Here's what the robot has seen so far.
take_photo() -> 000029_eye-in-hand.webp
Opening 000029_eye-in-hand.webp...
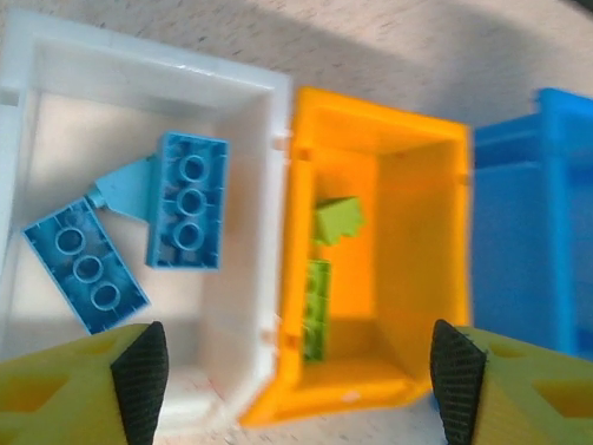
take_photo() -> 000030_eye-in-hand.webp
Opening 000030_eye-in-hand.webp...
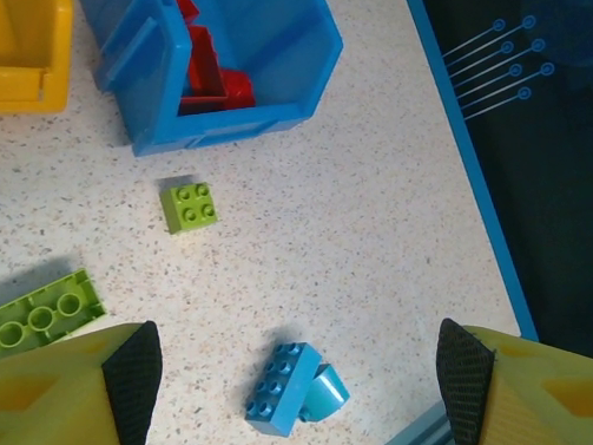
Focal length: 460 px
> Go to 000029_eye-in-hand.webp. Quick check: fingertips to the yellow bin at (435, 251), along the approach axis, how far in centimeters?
about 16.8 centimetres
